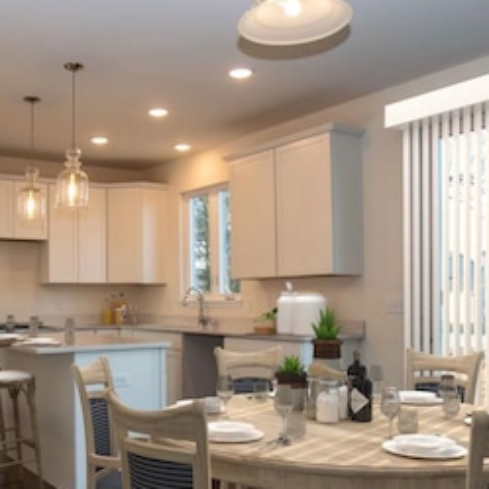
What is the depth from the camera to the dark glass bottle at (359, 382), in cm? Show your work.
Opposite edges: (356, 351), (358, 422)
True size across the line of sight ≈ 26.7 cm
Size in pixels = √((358 − 356)² + (422 − 351)²) = 71 px
Focal length ≈ 680 px
Depth = focal length × true size / size in pixels = 680 × 26.7 / 71 = 255.7 cm
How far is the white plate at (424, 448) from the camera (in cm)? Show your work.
Opposite edges: (381, 444), (467, 450)
True size across the line of sight ≈ 25.8 cm
Size in pixels = √((467 − 381)² + (450 − 444)²) = 86 px
Depth = focal length × true size / size in pixels = 680 × 25.8 / 86 = 204.0 cm
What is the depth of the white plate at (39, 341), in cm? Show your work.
Opposite edges: (18, 341), (62, 341)
True size across the line of sight ≈ 29.2 cm
Size in pixels = 62 − 18 = 44 px
Depth = focal length × true size / size in pixels = 680 × 29.2 / 44 = 451.3 cm
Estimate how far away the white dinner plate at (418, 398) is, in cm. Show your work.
Opposite edges: (399, 397), (441, 400)
True size across the line of sight ≈ 18.4 cm
Size in pixels = √((441 − 399)² + (400 − 397)²) = 42 px
Depth = focal length × true size / size in pixels = 680 × 18.4 / 42 = 297.9 cm
